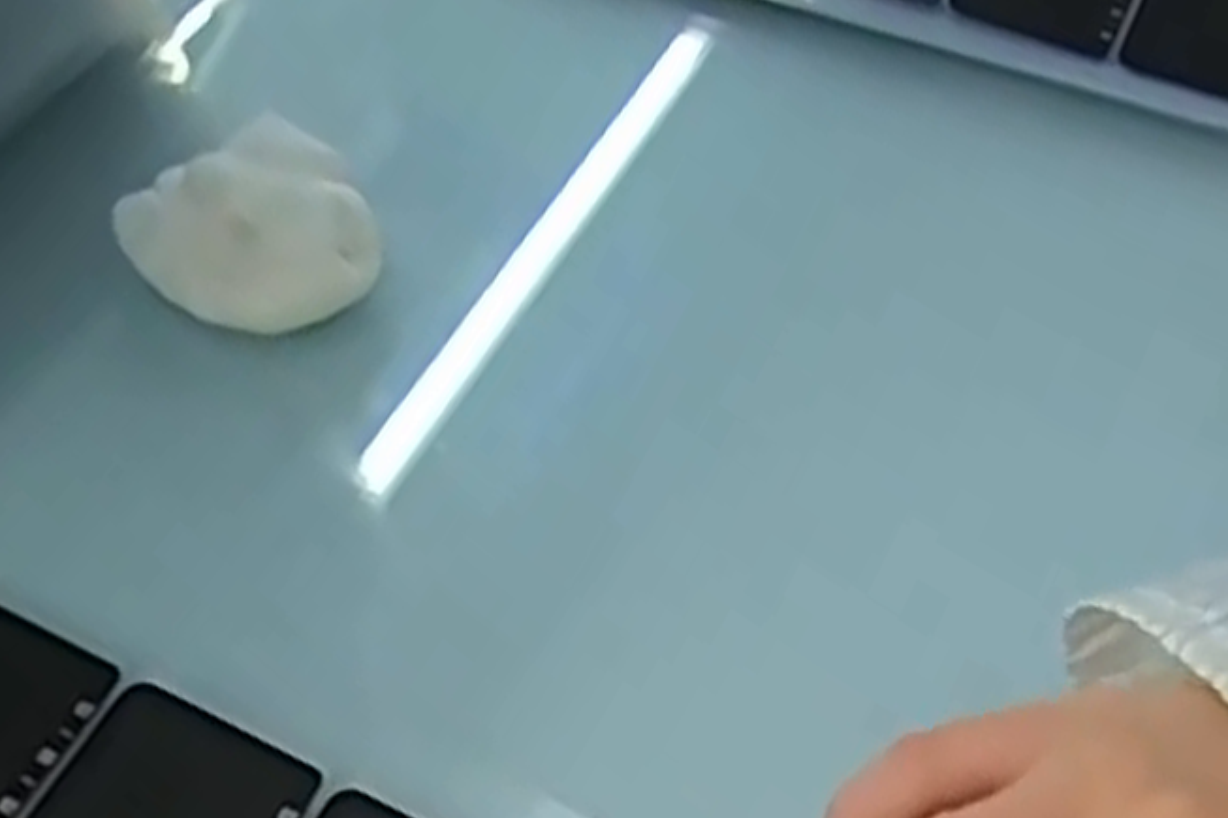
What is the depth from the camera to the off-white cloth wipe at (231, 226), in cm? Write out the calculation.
Edge pixels: (138, 274), (340, 158)
True span across the view ≈ 5.9 cm
Apparent span = √((340 − 138)² + (274 − 158)²) = 233 px
Focal length ≈ 1470 px
Depth = focal length × true span / apparent span = 1470 × 5.9 / 233 = 37.2 cm
